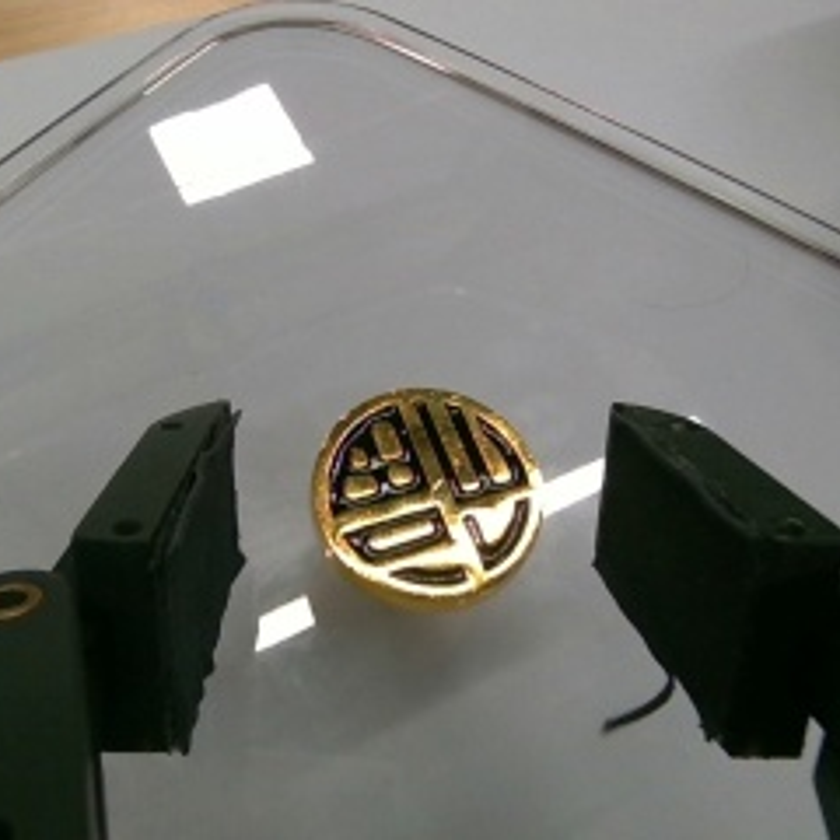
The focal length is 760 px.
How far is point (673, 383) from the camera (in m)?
0.16
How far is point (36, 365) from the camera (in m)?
0.16
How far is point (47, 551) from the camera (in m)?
0.14
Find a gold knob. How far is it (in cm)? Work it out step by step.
Position in the image: (425, 491)
Endpoints: (428, 390), (428, 600)
Size in pixels = 600 - 390 = 210 px
True size ≈ 3.1 cm
Distance = focal length × true size / size in pixels = 760 × 3.1 / 210 = 11.2 cm
